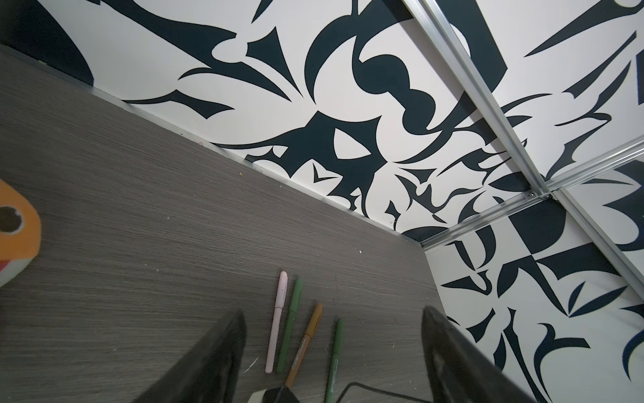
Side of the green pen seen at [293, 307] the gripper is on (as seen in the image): right
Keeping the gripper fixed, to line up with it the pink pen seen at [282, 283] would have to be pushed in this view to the right.
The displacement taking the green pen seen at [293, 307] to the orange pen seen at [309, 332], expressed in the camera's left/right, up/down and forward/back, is 0.028 m right, 0.038 m down and 0.006 m back.
